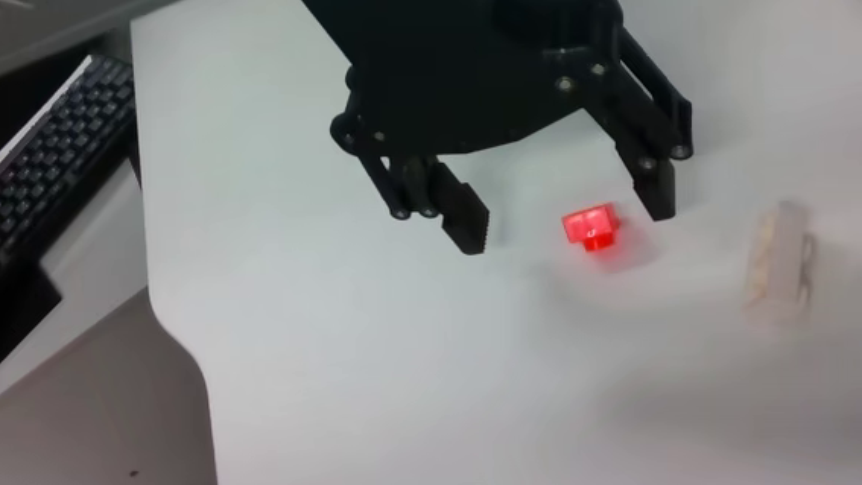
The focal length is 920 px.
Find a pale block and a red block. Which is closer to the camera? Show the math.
Pale block: pixel (782, 253), depth ≈ 27.6 cm
Red block: pixel (592, 230), depth ≈ 30.9 cm
Depths: 27.6 < 30.9
Answer: pale block
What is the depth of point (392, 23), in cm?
22.1
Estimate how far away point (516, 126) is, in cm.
25.2
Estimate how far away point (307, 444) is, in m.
0.328
